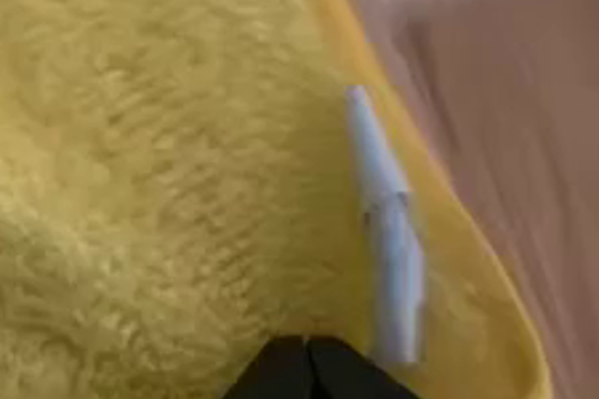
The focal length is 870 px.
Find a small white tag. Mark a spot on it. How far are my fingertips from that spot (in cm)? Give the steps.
Where the fingertips would meet: pixel (305, 374), depth: about 10.9 cm
Small white tag: pixel (384, 238), depth: about 11.0 cm
Forward = object depth - fingertip depth = 11.0 - 10.9 = 0.1 cm
Right of the fingertips: about 1.0 cm
Down from the fingertips: about -1.7 cm
Distance = sqrt(forward^2 + right^2 + down^2) = sqrt(0.1^2 + 1.0^2 + (-1.7)^2) = 2.0 cm
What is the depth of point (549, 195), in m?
0.121
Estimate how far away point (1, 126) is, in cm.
10.7
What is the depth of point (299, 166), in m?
0.113
